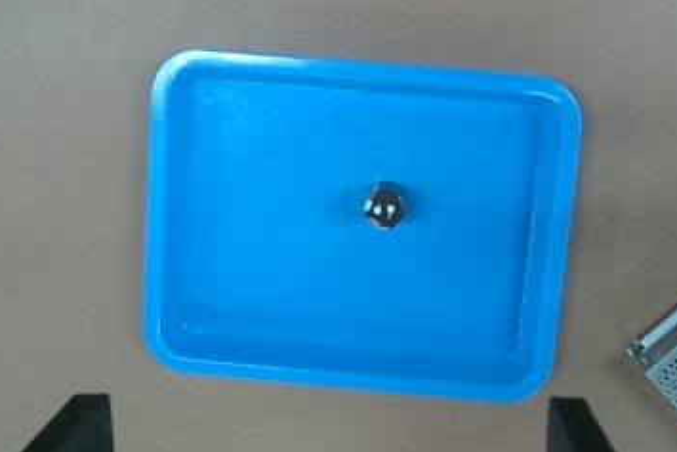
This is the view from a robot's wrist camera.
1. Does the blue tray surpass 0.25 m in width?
Yes
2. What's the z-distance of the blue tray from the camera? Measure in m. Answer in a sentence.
The blue tray lies at roughly 0.627 m from the camera.
